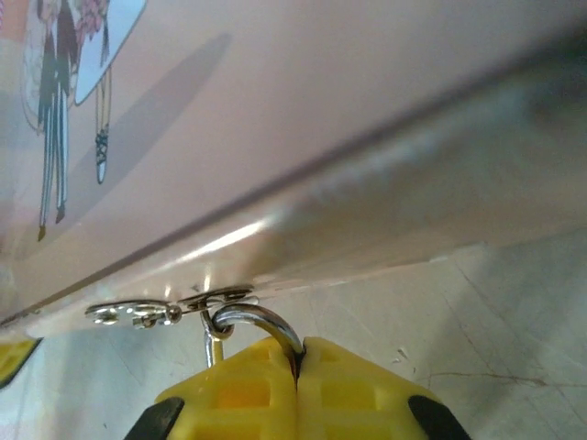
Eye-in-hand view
Q1. Which one is farther, camera-wise: the padlock at (x=266, y=317) or the spot at (x=27, y=404)?
A1. the spot at (x=27, y=404)

Q2. Which one is farther, camera-wise: the spot at (x=310, y=299) or the spot at (x=198, y=298)?
A2. the spot at (x=310, y=299)

Q3. Which one is farther, camera-wise: the spot at (x=25, y=377) or the spot at (x=508, y=354)?
A3. the spot at (x=25, y=377)

Q4. distance the spot at (x=25, y=377) and the padlock at (x=266, y=317)
[cm]
A4. about 46.0 centimetres

Q5. What's the z-distance of the spot at (x=468, y=269) from the camera in cm?
A5. about 9.9 centimetres

Q6. How far does the camera sit from the spot at (x=566, y=274) in cm?
A6. about 8.4 centimetres

